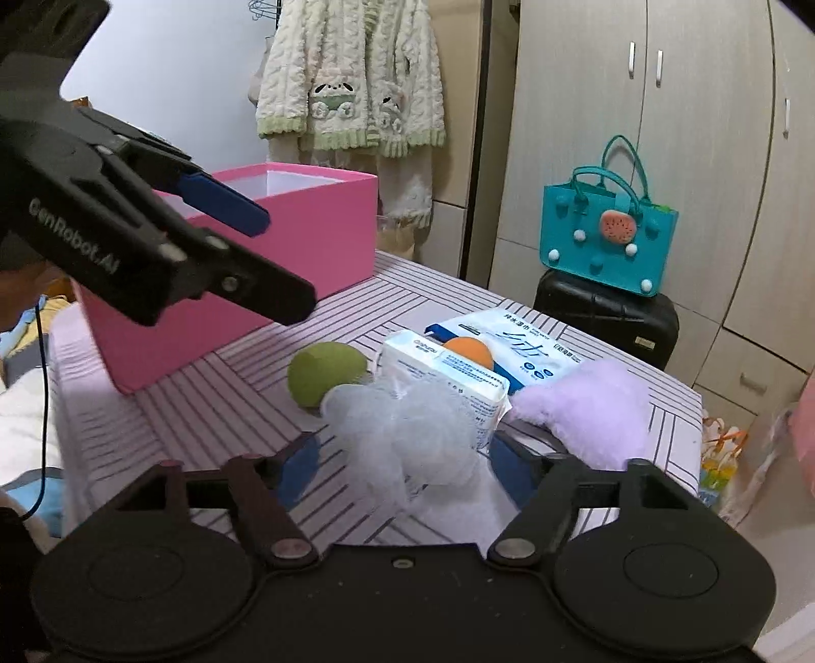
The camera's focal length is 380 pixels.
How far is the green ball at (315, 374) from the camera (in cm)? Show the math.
Real size ~ 4.9 cm
Edge pixels: (290, 392), (355, 348)
Apparent size = sqrt((355 - 290)**2 + (392 - 348)**2) = 78 px
Depth = focal length * real size / apparent size = 380 * 4.9 / 78 = 23.9 cm
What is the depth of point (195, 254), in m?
0.09
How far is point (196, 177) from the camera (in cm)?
16.0
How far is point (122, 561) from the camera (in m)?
0.04
